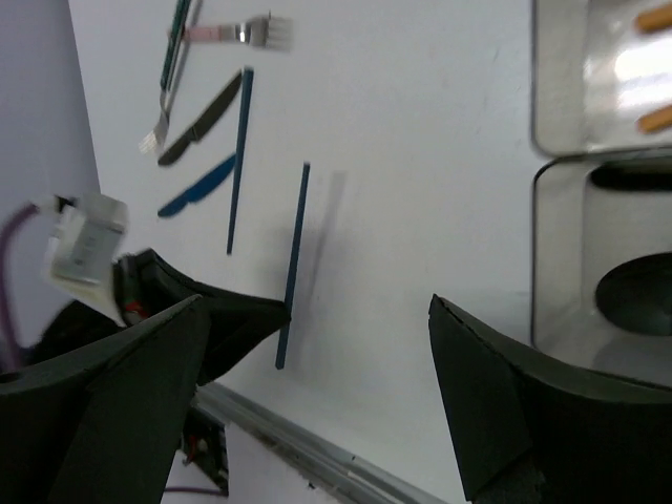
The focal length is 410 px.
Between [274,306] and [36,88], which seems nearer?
[274,306]

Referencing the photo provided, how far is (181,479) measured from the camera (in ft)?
2.150

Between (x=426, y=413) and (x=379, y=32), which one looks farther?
(x=426, y=413)

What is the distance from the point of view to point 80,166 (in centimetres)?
76.2

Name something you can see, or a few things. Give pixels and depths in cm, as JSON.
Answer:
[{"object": "teal-handled fork", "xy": [169, 74], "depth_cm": 45.3}, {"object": "tray", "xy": [562, 121], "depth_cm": 19.8}, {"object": "black spoon", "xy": [635, 295], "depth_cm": 16.7}, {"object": "pink-handled fork", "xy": [236, 32], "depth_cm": 36.9}, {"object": "black knife", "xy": [201, 120], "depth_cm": 43.8}]

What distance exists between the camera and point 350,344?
330 millimetres

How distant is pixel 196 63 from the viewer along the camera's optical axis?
0.430 meters

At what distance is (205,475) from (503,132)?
59.8 centimetres

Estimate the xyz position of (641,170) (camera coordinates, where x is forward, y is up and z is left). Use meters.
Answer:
(0.177, 0.038, -0.133)

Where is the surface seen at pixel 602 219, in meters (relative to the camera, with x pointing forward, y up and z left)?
(0.190, 0.018, -0.124)

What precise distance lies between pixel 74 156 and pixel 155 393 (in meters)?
0.814

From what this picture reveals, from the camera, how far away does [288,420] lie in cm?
41.3

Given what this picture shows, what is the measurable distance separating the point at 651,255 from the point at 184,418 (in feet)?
0.606

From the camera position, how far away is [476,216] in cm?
23.7

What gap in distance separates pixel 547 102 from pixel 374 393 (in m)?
0.229

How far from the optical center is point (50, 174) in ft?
2.401

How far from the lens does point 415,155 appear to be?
26.0 centimetres

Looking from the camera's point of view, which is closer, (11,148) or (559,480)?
(559,480)
